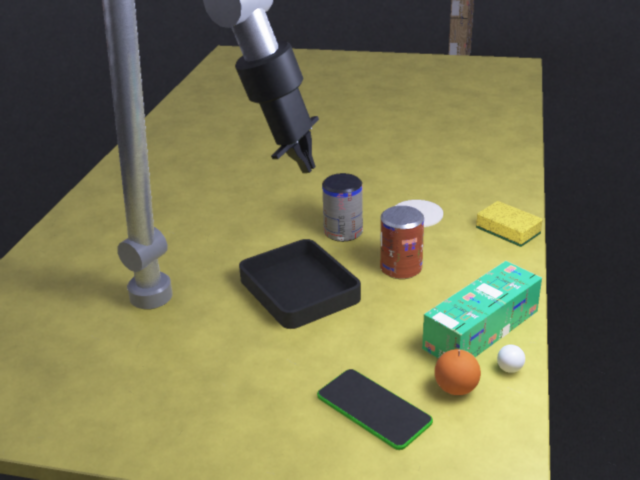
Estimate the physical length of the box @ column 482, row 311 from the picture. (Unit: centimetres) about 22 centimetres
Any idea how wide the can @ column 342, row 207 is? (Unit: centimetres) about 7 centimetres
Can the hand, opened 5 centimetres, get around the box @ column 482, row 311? no
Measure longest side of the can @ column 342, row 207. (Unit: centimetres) about 13 centimetres
